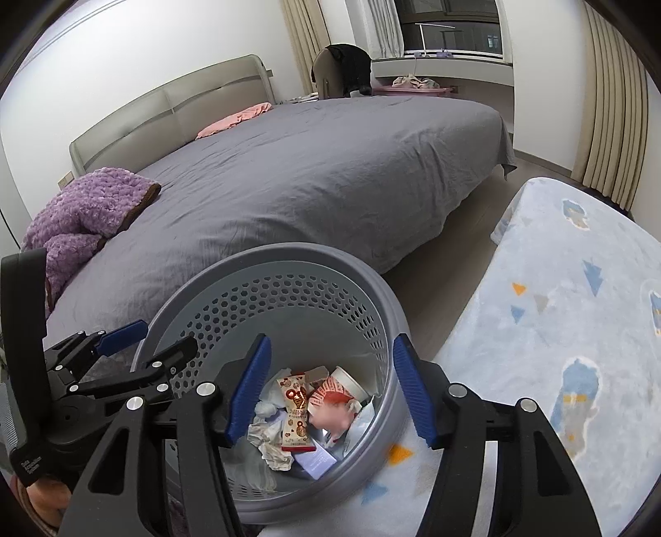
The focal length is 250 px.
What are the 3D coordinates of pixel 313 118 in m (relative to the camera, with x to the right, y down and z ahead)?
(-0.072, -0.639, 0.843)

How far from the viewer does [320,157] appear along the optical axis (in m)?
0.440

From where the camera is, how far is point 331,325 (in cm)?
32.0

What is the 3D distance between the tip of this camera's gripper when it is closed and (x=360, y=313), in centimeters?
12.6

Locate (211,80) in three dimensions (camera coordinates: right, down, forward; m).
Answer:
(-1.037, -1.731, 1.481)

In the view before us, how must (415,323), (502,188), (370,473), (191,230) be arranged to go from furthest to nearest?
(502,188)
(415,323)
(191,230)
(370,473)

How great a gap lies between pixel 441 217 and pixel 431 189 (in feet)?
0.334

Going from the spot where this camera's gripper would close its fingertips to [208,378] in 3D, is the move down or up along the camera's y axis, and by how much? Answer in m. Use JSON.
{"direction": "down", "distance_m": 0.089}

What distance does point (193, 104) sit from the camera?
1496mm

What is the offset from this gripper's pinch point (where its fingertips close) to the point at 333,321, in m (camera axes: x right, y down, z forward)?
(0.000, 0.012, 0.182)

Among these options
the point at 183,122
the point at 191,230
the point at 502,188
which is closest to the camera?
the point at 191,230

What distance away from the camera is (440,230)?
2.144 ft

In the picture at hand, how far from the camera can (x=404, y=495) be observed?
4.21 inches

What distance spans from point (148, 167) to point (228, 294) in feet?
6.295

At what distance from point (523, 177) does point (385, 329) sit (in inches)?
67.85

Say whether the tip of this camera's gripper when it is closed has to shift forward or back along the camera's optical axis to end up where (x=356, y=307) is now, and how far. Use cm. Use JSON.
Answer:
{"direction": "forward", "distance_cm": 12.4}

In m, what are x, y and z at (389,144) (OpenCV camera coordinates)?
(0.120, -0.285, 0.462)

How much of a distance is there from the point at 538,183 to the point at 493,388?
38.9cm

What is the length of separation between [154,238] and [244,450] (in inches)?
14.59

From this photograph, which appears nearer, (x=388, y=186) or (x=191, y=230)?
(x=191, y=230)

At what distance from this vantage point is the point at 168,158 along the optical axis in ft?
4.338

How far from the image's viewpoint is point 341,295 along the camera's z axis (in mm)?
268

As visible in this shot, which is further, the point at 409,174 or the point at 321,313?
the point at 409,174

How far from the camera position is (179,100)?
4.626 ft

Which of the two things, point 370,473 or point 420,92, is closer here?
point 370,473

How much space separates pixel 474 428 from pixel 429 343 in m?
0.671

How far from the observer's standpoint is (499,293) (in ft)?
0.625
